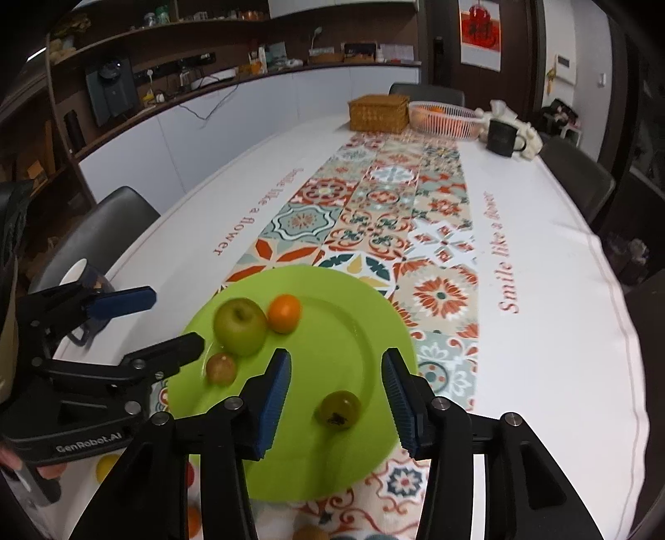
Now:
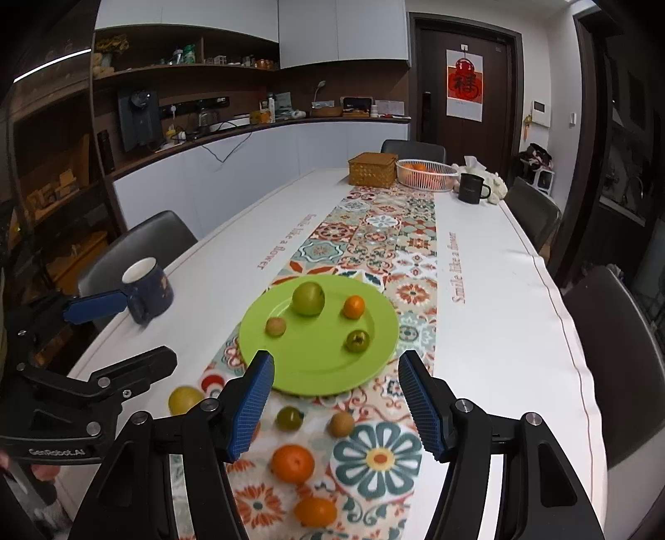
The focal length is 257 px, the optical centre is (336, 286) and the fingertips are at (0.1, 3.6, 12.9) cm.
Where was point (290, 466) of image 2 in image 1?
out of view
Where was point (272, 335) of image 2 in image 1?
[211, 382]
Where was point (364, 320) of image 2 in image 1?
[359, 355]
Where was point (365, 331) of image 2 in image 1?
[359, 379]
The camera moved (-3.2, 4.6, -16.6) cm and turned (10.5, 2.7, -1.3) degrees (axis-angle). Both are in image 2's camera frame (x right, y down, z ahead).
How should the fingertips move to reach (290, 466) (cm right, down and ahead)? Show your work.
In image 1: out of view, so can't triangulate
Depth by eye ≈ 18.6 cm
Right of the camera ≈ -4.1 cm
Down from the camera ≈ 16.1 cm
Offset = (right, down, depth) − fingertips = (-4.1, 16.1, 18.6) − (0.1, 3.6, 12.9) = (-4.2, 12.5, 5.7) cm
Between the fingers? no
